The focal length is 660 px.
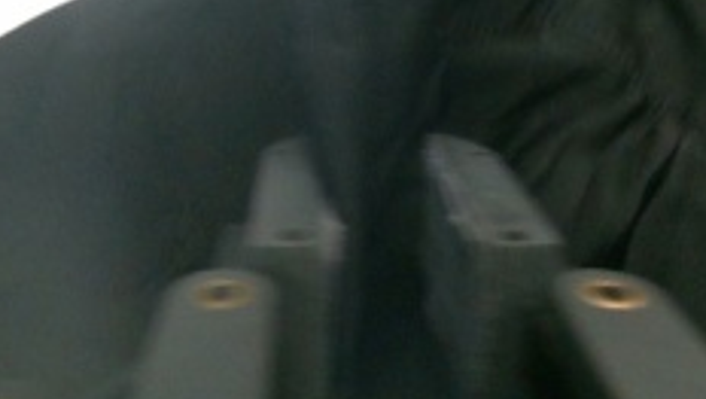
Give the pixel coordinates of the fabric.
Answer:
(661, 13)

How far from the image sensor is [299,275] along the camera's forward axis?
0.078 metres

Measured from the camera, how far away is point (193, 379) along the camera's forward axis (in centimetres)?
6.0

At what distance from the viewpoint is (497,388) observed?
8.2 cm

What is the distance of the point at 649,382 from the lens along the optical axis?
0.197 ft

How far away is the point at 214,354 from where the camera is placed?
0.063 m
